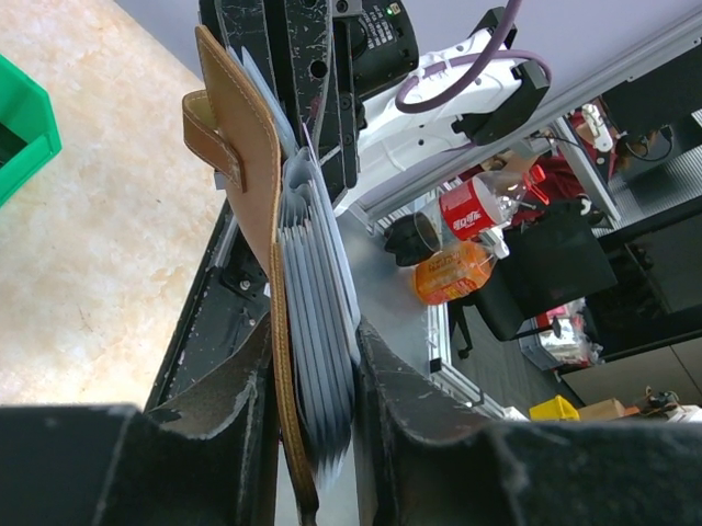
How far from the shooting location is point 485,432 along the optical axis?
4.0cm

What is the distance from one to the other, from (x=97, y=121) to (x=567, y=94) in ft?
2.429

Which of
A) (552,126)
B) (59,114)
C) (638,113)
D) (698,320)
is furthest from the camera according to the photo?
(698,320)

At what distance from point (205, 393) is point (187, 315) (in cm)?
50.9

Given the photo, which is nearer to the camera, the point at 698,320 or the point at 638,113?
the point at 638,113

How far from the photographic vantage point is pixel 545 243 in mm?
2887

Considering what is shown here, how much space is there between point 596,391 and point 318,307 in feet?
16.073

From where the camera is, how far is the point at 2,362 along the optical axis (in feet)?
1.265

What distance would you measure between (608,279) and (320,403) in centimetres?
300.0

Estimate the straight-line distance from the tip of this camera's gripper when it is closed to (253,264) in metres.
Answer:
0.533

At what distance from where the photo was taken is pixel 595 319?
4.642 metres

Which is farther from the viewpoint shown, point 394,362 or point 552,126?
point 552,126

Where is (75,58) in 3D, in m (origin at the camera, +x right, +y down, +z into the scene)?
(-0.357, -0.265, 0.583)

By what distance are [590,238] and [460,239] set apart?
2.166 meters

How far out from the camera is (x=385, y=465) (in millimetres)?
73

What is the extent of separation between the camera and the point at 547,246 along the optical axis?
287.9 centimetres

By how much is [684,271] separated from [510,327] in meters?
2.618

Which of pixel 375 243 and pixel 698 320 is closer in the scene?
pixel 375 243

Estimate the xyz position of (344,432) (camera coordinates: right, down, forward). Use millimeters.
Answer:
(-2, 40, 112)

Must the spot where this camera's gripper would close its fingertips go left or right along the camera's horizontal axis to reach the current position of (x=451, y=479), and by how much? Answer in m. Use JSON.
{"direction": "right", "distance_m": 0.021}

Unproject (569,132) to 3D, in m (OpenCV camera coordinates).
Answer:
(0.465, -0.280, 1.042)

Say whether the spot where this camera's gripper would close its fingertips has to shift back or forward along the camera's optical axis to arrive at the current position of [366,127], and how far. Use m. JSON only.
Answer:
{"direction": "forward", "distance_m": 0.253}

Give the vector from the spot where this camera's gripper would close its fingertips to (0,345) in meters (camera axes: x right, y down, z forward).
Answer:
(-0.296, 0.053, 0.240)

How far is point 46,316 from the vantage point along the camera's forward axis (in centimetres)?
43.0

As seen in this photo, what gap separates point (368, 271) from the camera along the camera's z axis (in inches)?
36.68

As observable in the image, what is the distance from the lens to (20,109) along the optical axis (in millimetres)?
441

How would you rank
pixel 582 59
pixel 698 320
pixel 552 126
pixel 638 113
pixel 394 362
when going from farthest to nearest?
1. pixel 698 320
2. pixel 552 126
3. pixel 638 113
4. pixel 582 59
5. pixel 394 362
